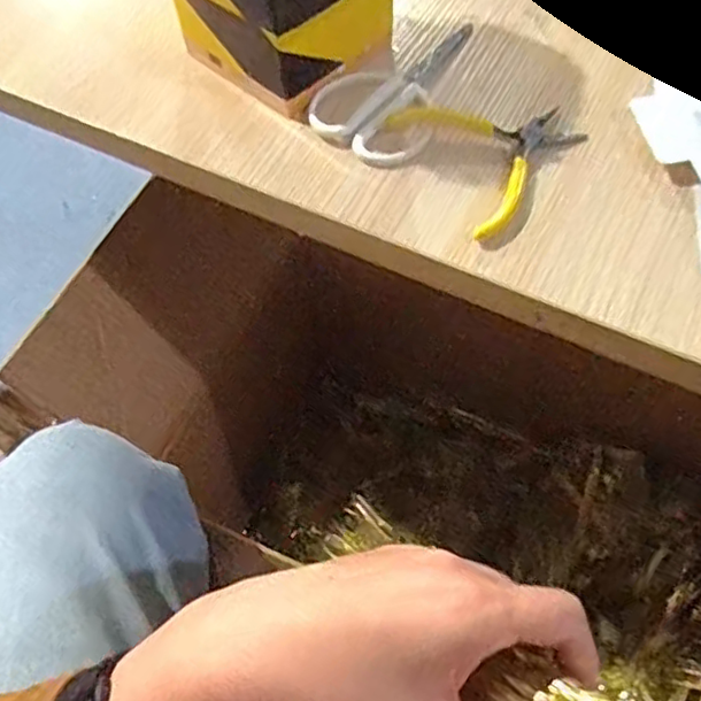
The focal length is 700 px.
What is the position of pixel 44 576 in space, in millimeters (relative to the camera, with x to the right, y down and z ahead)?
(-196, 144, 447)

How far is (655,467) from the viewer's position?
33.01 inches

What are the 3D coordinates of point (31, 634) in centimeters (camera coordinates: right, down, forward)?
(-19.8, 17.6, 43.5)

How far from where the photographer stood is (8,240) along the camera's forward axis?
1.462m

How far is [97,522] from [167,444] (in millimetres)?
182

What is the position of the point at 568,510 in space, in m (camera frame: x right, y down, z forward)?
(0.264, 0.195, 0.850)

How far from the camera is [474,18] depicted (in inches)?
19.44

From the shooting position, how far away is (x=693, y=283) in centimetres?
37.2

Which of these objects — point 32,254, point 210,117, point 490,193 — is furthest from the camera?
point 32,254

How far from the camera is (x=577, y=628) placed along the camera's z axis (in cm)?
27.2

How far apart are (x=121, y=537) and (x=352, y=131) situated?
307 mm

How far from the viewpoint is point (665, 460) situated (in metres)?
0.837

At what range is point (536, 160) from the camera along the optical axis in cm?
41.9

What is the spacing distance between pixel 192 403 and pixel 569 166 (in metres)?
0.411

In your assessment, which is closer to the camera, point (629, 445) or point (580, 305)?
point (580, 305)

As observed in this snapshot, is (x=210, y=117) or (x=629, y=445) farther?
(x=629, y=445)

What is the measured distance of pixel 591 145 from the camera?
1.404 feet

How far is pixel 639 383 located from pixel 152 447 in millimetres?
582

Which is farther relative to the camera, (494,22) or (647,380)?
(647,380)

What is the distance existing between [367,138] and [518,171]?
9.4cm

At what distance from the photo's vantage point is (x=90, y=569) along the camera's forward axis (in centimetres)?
45.6

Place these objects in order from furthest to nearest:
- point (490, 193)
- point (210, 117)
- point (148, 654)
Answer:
1. point (210, 117)
2. point (490, 193)
3. point (148, 654)

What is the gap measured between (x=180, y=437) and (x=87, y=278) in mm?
175
